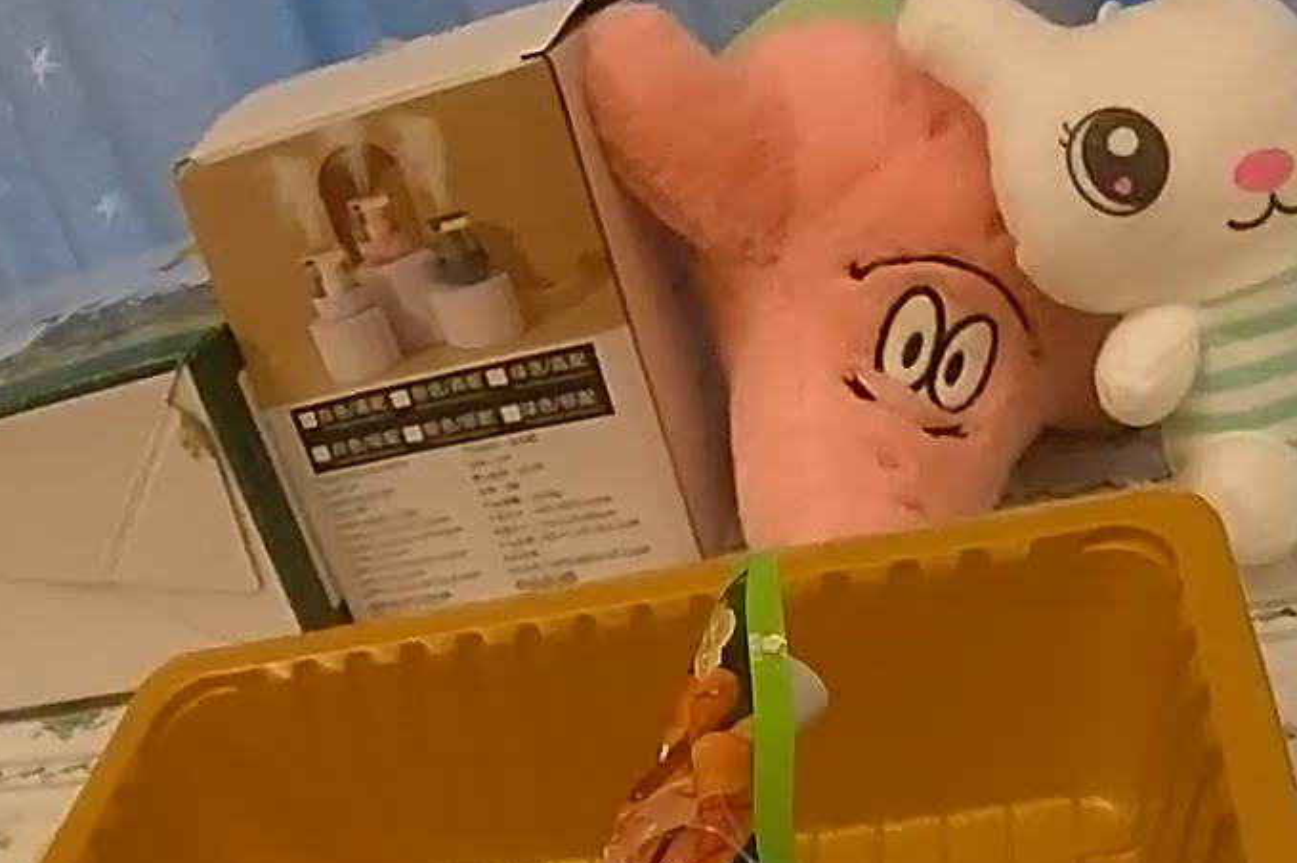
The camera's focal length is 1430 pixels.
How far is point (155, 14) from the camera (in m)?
0.74
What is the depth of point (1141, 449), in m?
0.45
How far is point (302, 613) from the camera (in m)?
0.48
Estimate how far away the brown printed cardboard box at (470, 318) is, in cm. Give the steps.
Actual span ≈ 14.8 cm
Endpoints: (247, 377), (680, 263)
Span in the image = sqrt((680 - 247)^2 + (377 - 263)^2) = 448 px
Depth = focal length * actual span / span in the image = 1430 * 14.8 / 448 = 47.2 cm
